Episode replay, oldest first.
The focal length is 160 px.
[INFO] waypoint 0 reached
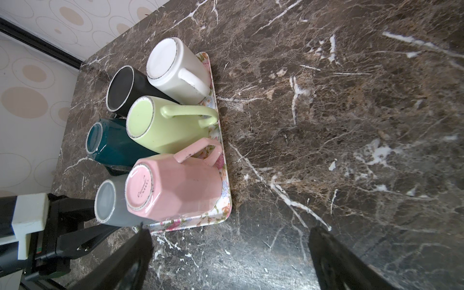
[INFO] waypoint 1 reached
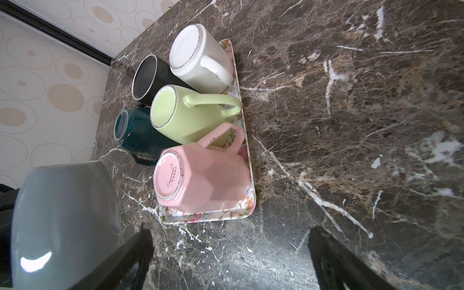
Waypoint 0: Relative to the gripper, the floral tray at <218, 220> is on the left.
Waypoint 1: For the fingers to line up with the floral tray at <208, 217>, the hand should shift 0.04 metres left.
